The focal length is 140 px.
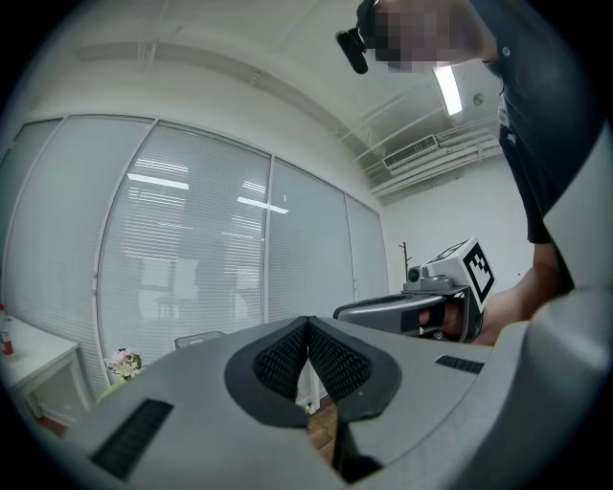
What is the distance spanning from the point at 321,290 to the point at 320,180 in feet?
4.04

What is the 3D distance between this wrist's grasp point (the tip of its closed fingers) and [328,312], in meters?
1.33

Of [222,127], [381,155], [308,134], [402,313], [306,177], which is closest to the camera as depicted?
[402,313]

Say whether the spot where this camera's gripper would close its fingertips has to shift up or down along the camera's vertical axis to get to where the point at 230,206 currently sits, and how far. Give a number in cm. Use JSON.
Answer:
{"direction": "up", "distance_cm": 33.9}

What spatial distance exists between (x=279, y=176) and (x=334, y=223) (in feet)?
2.56

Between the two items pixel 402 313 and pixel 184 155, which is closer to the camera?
pixel 402 313

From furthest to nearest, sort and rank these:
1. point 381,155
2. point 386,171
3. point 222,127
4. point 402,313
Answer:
1. point 386,171
2. point 381,155
3. point 222,127
4. point 402,313

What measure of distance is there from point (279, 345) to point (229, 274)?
936 millimetres

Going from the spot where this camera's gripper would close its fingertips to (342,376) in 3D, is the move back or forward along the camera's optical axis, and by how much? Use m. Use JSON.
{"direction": "back", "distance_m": 0.047}

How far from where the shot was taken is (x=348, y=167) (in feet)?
7.06

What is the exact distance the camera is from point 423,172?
5.978ft

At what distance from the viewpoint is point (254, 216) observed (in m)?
1.04

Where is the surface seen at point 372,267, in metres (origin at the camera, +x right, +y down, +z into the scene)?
(0.938, 0.308, 1.963)

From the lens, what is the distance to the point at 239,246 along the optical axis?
3.086ft

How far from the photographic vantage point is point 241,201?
3.292 feet

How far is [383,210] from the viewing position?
2629 millimetres

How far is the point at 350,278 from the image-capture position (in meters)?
1.59

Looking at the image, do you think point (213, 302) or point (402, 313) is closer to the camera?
point (402, 313)

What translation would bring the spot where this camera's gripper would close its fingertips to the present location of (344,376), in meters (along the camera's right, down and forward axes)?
(0.013, 0.018, -0.048)

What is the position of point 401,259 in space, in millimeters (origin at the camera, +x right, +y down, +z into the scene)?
(1651, 239, 2249)

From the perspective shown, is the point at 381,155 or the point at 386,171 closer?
the point at 381,155

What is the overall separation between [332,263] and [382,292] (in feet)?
4.01

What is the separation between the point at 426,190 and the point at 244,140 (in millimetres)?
2936

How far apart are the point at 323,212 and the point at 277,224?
0.59 m

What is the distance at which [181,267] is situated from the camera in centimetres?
69.2

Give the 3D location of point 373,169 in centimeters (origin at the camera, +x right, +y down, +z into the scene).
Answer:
(130.9, -151.2, 252.1)

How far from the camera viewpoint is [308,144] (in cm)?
163.3
